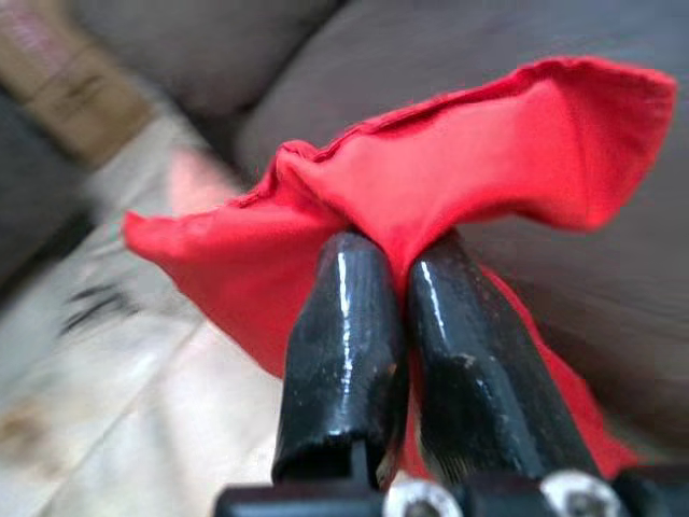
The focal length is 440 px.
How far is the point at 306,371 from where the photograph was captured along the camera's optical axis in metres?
0.059

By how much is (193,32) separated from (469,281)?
0.454m

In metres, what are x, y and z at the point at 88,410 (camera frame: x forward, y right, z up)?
(0.855, -0.499, -0.315)

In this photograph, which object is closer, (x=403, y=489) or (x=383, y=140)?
(x=403, y=489)

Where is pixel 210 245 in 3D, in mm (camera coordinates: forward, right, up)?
(126, -38, 2)

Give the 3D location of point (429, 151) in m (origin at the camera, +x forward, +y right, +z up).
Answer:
(0.088, 0.017, 0.020)

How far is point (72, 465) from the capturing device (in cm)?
81.5

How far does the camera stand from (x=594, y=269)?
0.986ft

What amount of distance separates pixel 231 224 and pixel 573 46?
1.149 ft

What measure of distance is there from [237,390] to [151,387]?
18.6cm

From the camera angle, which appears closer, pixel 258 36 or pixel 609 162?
pixel 609 162

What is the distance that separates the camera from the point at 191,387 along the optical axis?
82.4 cm

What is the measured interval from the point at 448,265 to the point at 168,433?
86.9 centimetres

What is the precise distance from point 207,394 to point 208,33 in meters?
0.624

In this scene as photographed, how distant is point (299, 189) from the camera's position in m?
0.106

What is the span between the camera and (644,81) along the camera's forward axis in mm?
79

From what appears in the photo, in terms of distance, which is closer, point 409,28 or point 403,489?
point 403,489

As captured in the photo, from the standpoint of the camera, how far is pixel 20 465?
2.766ft

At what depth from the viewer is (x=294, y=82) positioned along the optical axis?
0.464 meters

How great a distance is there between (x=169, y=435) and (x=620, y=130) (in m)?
0.876

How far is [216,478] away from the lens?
73.5 centimetres

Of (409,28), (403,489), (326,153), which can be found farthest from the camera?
(409,28)

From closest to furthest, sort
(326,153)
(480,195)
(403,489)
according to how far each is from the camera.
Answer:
(403,489)
(480,195)
(326,153)
